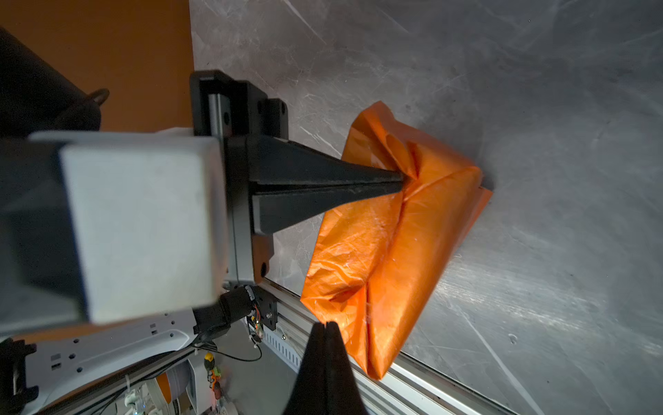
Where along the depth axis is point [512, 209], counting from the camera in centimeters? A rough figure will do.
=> 21 centimetres
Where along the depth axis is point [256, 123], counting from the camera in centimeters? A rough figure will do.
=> 14 centimetres
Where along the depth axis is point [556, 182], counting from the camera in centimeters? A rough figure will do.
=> 19 centimetres
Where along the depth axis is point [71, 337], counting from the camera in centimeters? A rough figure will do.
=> 30 centimetres
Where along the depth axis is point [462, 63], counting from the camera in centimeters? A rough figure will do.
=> 22 centimetres
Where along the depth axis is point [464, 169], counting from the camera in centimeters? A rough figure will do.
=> 13 centimetres
